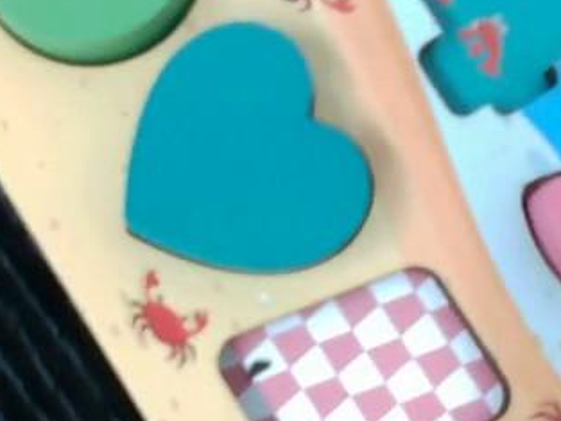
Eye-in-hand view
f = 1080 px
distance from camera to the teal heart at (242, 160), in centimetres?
around 16.1 centimetres
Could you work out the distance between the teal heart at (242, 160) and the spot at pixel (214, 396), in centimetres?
around 3.5 centimetres
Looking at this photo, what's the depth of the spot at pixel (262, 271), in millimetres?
around 160 millimetres
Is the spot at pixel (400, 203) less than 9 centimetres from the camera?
no
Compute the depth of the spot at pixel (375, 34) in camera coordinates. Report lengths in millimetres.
around 171 millimetres
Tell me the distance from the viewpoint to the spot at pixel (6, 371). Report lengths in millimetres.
around 159 millimetres
